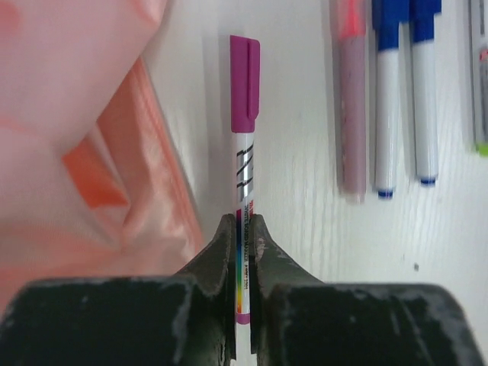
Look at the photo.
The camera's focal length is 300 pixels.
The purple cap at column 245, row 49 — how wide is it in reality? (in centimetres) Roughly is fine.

About 1 centimetre.

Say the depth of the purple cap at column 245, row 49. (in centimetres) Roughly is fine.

About 12 centimetres.

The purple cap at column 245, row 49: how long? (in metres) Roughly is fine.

About 0.04 metres.

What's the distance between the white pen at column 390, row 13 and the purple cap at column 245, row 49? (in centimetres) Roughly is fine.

About 7 centimetres.

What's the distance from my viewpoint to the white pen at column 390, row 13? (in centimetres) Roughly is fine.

About 13 centimetres.

